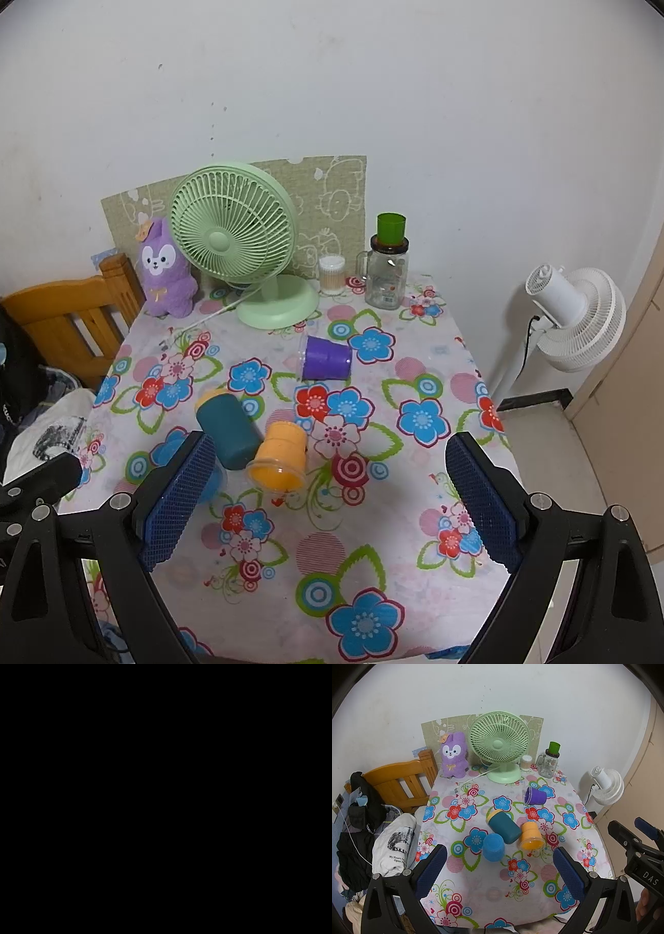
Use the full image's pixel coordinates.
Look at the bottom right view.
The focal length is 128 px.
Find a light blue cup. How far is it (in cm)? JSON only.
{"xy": [493, 850], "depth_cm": 31.0}
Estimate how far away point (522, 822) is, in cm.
45.3
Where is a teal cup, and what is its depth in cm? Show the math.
Position in the image: (504, 826)
Endpoints: (490, 813), (516, 839)
Size in the image = √((516 - 490)² + (839 - 813)²) = 37 px
Actual size ≈ 11.7 cm
Distance = focal length × actual size / size in the image = 128 × 11.7 / 37 = 40.5 cm
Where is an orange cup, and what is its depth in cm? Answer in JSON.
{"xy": [531, 835], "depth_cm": 35.0}
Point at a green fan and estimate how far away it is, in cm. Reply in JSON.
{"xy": [500, 745], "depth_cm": 38.8}
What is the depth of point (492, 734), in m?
0.36
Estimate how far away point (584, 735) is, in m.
0.55
